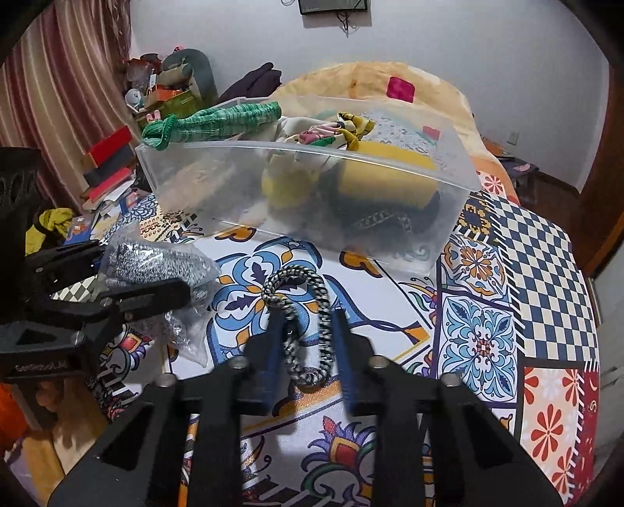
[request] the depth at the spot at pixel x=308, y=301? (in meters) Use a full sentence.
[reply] From where the picture was taken, the spot at pixel x=308, y=301 is about 0.139 m away.
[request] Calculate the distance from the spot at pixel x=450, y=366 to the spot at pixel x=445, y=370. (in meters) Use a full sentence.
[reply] The distance from the spot at pixel x=450, y=366 to the spot at pixel x=445, y=370 is 0.004 m.
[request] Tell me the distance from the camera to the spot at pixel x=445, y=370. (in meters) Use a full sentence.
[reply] The distance from the camera to the spot at pixel x=445, y=370 is 0.101 m.
